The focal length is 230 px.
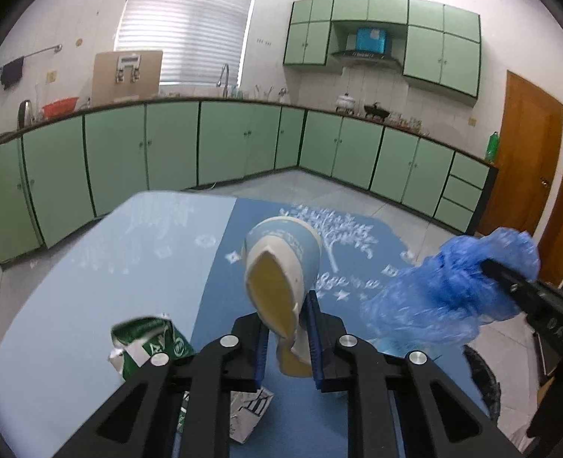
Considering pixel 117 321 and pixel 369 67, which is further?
pixel 369 67

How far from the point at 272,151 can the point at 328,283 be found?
212.8 cm

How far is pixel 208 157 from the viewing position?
1.709 metres

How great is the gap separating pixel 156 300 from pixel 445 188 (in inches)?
86.88

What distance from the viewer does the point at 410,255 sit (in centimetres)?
36.8

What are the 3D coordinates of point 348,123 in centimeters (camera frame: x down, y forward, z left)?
(-107.8, 209.2, -66.6)

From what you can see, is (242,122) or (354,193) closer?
(242,122)

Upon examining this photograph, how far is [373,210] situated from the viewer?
6.162 ft

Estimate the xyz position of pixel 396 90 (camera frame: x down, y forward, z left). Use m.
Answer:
(-1.586, 2.017, -1.275)

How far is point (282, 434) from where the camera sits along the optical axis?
0.123 meters

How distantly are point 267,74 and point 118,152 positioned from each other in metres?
1.984

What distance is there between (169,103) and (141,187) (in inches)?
23.92

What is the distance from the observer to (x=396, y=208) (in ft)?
6.583

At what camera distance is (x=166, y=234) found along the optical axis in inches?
13.33

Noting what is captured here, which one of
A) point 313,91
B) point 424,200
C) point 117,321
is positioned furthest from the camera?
point 313,91

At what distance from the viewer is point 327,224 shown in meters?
0.430

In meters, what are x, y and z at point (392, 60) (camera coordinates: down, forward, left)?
(-1.662, 1.594, -1.061)

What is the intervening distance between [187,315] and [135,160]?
1.460 m

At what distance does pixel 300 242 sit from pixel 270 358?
143 mm

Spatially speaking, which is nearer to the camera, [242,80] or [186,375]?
[186,375]

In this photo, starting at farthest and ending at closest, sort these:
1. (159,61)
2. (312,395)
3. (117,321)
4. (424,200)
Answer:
(424,200)
(159,61)
(117,321)
(312,395)

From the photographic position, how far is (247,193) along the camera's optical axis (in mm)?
1861

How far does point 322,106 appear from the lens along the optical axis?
267.9 cm
